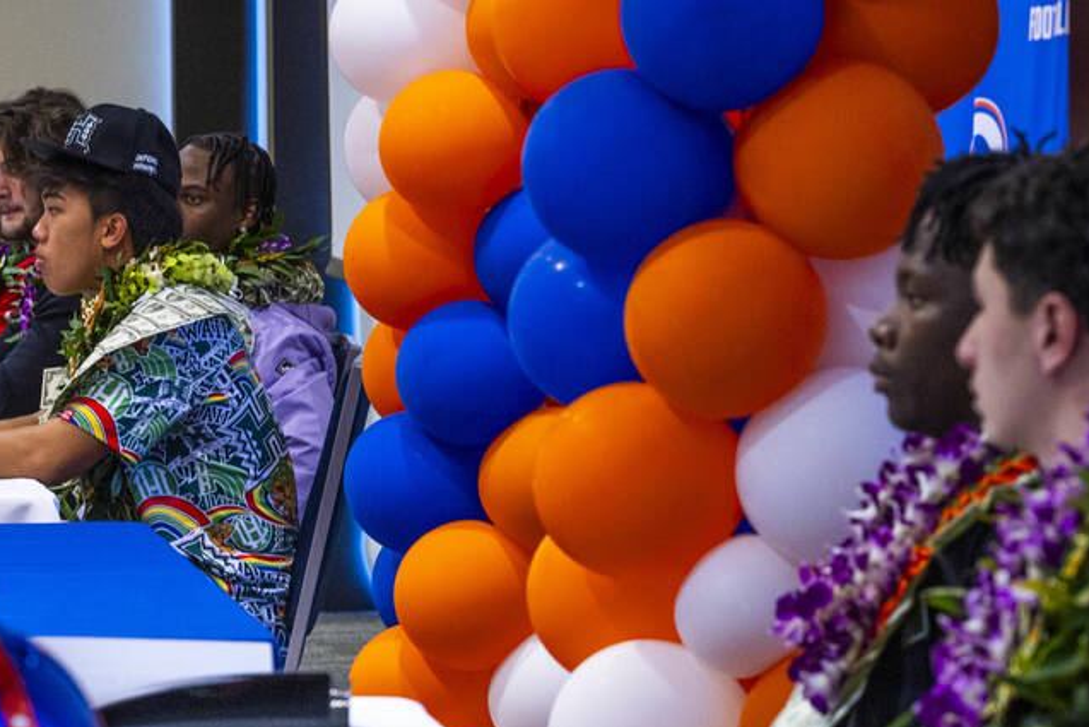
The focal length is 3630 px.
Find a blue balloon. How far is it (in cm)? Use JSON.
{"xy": [623, 166], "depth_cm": 459.0}
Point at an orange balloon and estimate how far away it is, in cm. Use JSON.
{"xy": [635, 481], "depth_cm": 468.4}
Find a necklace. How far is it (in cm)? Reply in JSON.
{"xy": [1043, 551], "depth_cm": 302.2}
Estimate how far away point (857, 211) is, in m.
4.446
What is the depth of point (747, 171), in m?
4.556
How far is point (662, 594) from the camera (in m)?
4.920
